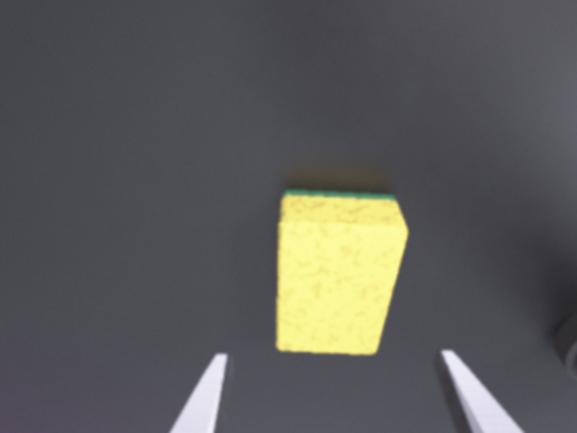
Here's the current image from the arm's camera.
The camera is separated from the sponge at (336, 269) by 21 cm.
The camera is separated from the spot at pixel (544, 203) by 22 cm.
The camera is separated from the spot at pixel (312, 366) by 31 cm.
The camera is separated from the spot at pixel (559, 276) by 25 cm.
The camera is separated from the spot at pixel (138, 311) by 28 cm.
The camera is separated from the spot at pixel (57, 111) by 21 cm.
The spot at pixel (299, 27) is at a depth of 18 cm.
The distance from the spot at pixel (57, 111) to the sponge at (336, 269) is 17 cm.
